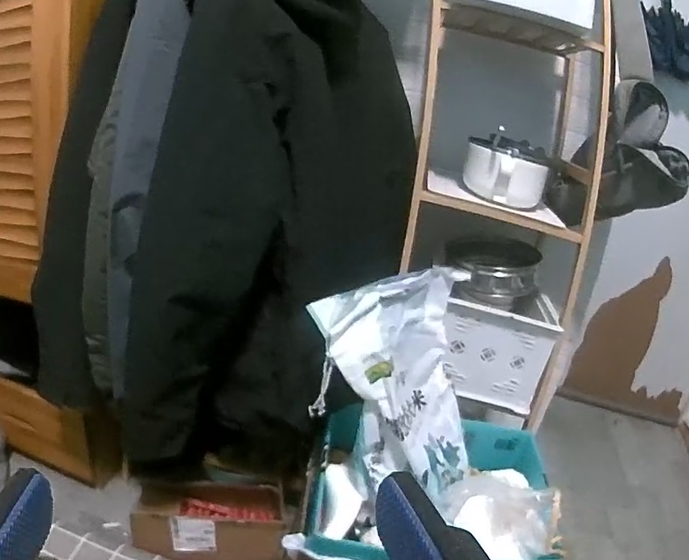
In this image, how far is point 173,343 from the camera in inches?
22.89

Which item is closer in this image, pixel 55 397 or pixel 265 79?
pixel 265 79

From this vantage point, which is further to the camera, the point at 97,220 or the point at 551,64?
the point at 551,64

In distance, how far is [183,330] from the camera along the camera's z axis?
0.576 metres

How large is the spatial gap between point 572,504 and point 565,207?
0.807m

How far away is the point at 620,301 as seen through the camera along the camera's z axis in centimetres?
152.8

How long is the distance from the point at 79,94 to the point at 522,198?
2.259ft

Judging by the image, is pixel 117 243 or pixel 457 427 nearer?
pixel 117 243

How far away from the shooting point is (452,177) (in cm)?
91.9

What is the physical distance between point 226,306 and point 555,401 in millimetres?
1433

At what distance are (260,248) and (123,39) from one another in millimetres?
355

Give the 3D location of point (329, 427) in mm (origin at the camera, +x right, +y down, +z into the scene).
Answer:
(-18, 212, 700)

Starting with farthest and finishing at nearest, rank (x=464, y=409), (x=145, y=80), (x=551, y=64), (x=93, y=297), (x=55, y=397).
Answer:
(x=551, y=64)
(x=464, y=409)
(x=55, y=397)
(x=93, y=297)
(x=145, y=80)

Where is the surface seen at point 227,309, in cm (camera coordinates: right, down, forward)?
(-14.4, 3.6, 60.1)

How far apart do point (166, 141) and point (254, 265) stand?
7.37 inches

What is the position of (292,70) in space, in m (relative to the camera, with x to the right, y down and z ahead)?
(-0.053, -0.268, 0.596)

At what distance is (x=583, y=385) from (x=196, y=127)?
1.616m

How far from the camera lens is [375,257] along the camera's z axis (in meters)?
0.742

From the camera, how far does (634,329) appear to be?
5.080ft

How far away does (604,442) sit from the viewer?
1447mm

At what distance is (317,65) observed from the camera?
2.078 ft

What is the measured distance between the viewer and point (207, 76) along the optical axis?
55.2cm

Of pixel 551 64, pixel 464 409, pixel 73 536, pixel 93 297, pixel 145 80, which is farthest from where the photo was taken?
pixel 551 64
